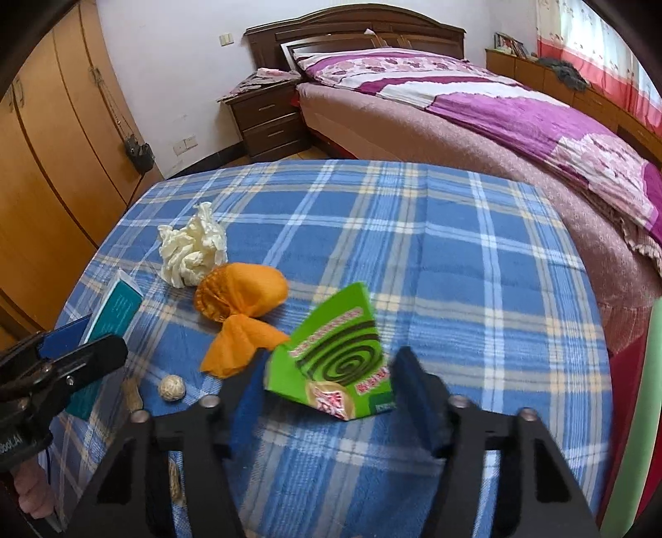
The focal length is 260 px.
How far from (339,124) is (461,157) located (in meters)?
0.703

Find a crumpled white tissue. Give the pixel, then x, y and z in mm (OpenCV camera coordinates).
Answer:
(193, 248), at (-92, -26, 150)

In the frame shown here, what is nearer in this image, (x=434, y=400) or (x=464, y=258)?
(x=434, y=400)

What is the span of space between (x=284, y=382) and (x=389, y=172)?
0.701 feet

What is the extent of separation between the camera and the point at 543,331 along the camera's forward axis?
115 mm

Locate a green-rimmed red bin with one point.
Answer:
[637,414]

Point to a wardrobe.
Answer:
[50, 157]

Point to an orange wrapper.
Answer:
(244, 306)

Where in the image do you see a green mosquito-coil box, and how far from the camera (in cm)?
(339, 360), 11.4 cm

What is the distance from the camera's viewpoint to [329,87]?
40.68 inches

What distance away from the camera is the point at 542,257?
0.146 meters

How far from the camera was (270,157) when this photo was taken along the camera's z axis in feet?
4.742

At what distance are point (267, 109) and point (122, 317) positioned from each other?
1575mm

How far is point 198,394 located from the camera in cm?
12.5

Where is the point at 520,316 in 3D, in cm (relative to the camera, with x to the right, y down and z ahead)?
(11.6, 1.8, 12.5)

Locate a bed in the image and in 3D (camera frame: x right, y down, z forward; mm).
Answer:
[497,108], at (470, -511, 470)

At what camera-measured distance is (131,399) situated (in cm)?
11.6

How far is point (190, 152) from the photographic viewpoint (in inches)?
56.48

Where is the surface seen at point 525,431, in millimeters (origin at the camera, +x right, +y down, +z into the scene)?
(60, 44, 52)

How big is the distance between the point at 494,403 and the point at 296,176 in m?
0.255

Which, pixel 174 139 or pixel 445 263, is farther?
pixel 174 139

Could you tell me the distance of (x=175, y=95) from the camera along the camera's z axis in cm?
108.0

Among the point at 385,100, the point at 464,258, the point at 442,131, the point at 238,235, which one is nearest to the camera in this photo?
the point at 464,258
